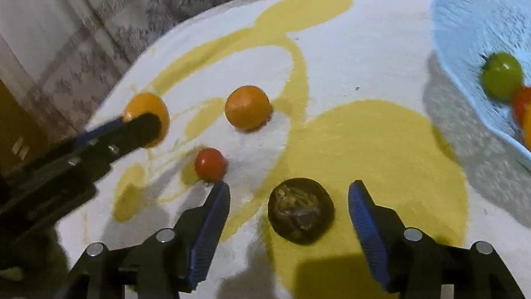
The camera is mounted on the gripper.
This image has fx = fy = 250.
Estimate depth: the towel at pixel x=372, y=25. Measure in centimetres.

That's 25.0 cm.

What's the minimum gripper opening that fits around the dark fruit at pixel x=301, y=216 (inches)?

1.5 in or so.

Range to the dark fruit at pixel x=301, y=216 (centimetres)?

About 13.2 cm from the camera.

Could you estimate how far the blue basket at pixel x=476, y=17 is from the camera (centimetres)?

It's about 15.5 cm away.

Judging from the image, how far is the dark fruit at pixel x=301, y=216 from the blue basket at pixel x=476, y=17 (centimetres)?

It comes to 20.6 cm.

